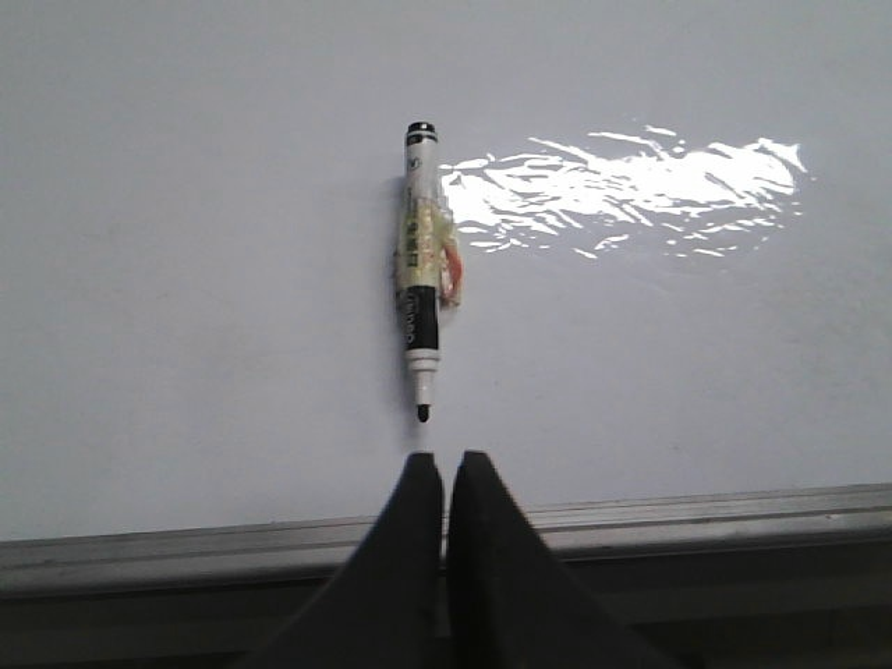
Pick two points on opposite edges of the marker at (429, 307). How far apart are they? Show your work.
Physical span ≈ 12.9 cm
Opposite edges: (429, 123), (429, 410)
Apparent span = 410 - 123 = 287 px
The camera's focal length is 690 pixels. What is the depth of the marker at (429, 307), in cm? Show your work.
Distance = focal length * physical span / apparent span = 690 * 12.9 / 287 = 31.0 cm
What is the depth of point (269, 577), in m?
0.271
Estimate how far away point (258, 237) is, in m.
0.322
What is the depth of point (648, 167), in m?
0.344
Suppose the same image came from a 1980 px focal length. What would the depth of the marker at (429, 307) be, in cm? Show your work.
Distance = focal length * physical span / apparent span = 1980 * 12.9 / 287 = 89.0 cm
